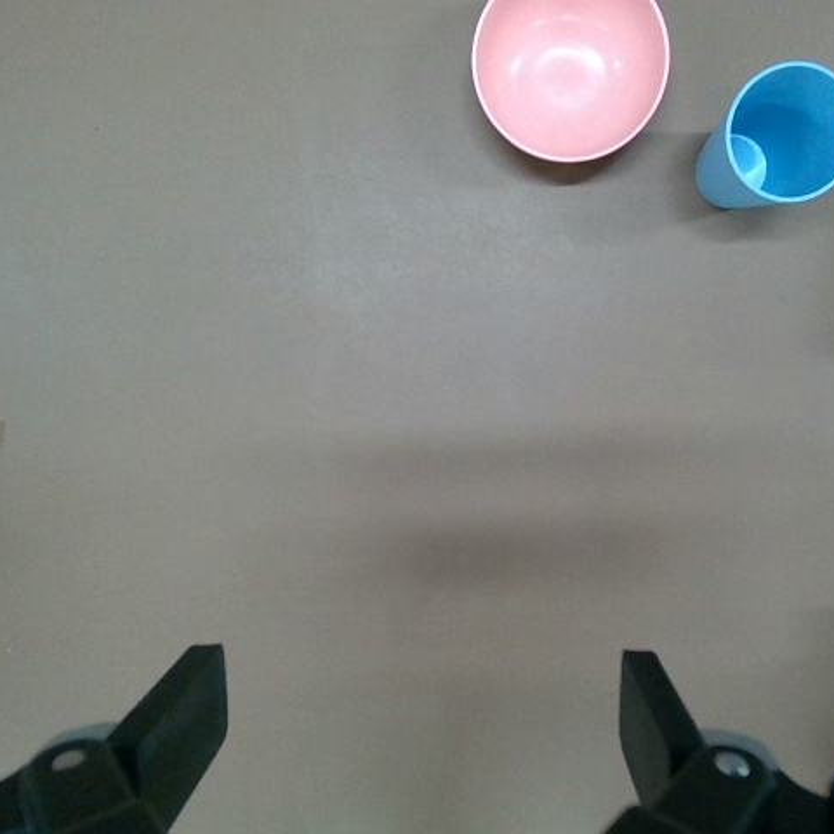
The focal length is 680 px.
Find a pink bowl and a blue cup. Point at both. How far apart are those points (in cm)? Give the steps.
Pink bowl: pixel (570, 73), depth ≈ 49.5 cm
Blue cup: pixel (784, 146), depth ≈ 48.1 cm
Gap across the image ≈ 16.3 cm
Depth gap = 49.5 − 48.1 = 1.4 cm
Total distance = √(gap across the image² + depth gap²) = √(16.3² + 1.4²) = 16.4 cm
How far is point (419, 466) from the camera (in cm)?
55.0
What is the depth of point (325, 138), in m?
0.516
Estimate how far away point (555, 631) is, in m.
0.569
